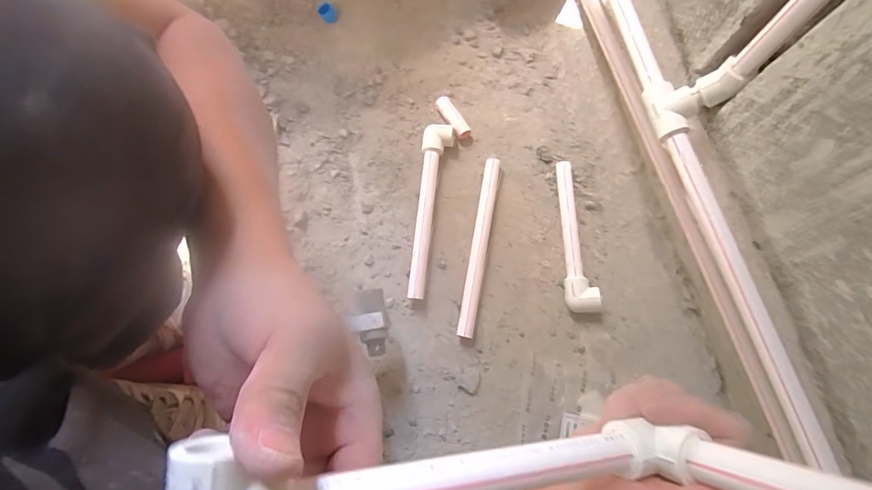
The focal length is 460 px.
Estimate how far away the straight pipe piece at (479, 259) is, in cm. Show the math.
Opposite edges: (494, 158), (464, 338)
Actual span ≈ 23.9 cm
Apparent span = √((494 − 464)² + (338 − 158)²) = 182 px
Depth = focal length × actual span / apparent span = 460 × 23.9 / 182 = 60.4 cm
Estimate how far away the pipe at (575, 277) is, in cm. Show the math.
Opposite edges: (568, 161), (580, 313)
Actual span ≈ 19.8 cm
Apparent span = √((580 − 568)² + (313 − 161)²) = 152 px
Depth = focal length × actual span / apparent span = 460 × 19.8 / 152 = 59.9 cm
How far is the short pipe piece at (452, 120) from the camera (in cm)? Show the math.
Opposite edges: (438, 98), (467, 138)
Actual span ≈ 7.1 cm
Apparent span = √((467 − 438)² + (138 − 98)²) = 49 px
Depth = focal length × actual span / apparent span = 460 × 7.1 / 49 = 66.7 cm
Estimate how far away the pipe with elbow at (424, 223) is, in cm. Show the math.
Opposite edges: (440, 124), (418, 300)
Actual span ≈ 23.6 cm
Apparent span = √((440 − 418)² + (300 − 124)²) = 177 px
Depth = focal length × actual span / apparent span = 460 × 23.6 / 177 = 61.3 cm
